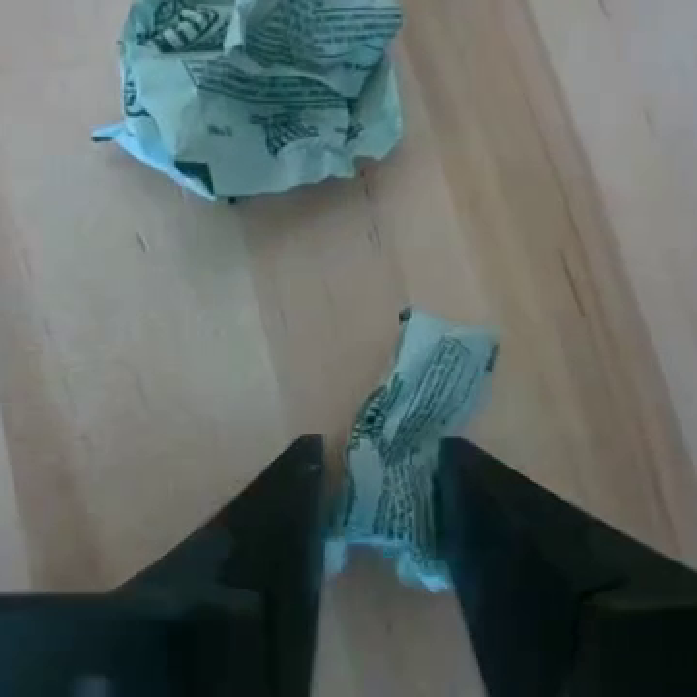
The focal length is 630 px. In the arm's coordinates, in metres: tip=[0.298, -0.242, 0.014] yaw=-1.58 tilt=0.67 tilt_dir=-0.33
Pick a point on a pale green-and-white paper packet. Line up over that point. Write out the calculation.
Pale green-and-white paper packet: at (258, 76)
Spot straight below the gripper: (385, 463)
Offset right in the picture ≈ -0.027 m
Offset up in the picture ≈ 0.061 m
Picture right, in the arm's axes = (cos(yaw), sin(yaw)) = (cos(-1.58), sin(-1.58)) = (-0.009, -1.000)
Picture up, in the arm's axes = (-sin(yaw), cos(yaw)) = (1.000, -0.009)
Move = offset right × picture right + offset up × picture up = -0.027 × (-0.009, -1.000) + 0.061 × (1.000, -0.009) = (0.061, 0.026) m
Goal = tip + move = (0.298, -0.242) + (0.061, 0.026) = (0.359, -0.216) m
Length of the move = √(0.061² + 0.026²) = 0.066 m
Already lined up (within 0.02 m)? 0.066 ≥ 0.02, so no
